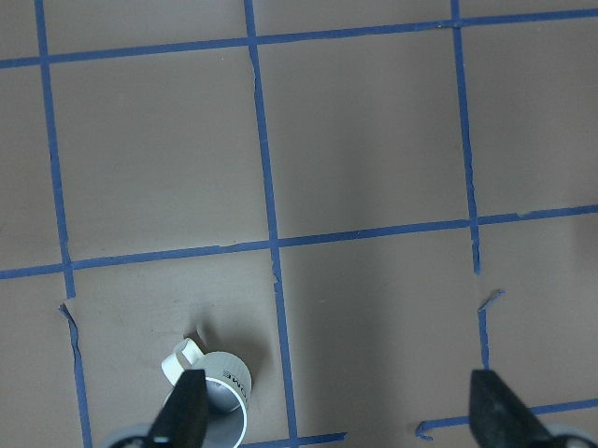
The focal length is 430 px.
Give me the depth of the cup at (216, 406). Answer in a sentence.
Its depth is about 19.4 inches.
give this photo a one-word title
grid
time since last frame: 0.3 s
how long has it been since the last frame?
it's been 0.3 s since the last frame.
From where this photo was taken, how far away is the spot at pixel (465, 176)? Tell me briefly.
Estimated at 20.4 inches.
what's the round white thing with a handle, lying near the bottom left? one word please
mug
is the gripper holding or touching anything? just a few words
nothing that i can see
What distance is the spot at pixel (344, 17) from the camera at? Tell me briefly.
Estimated at 20.0 inches.
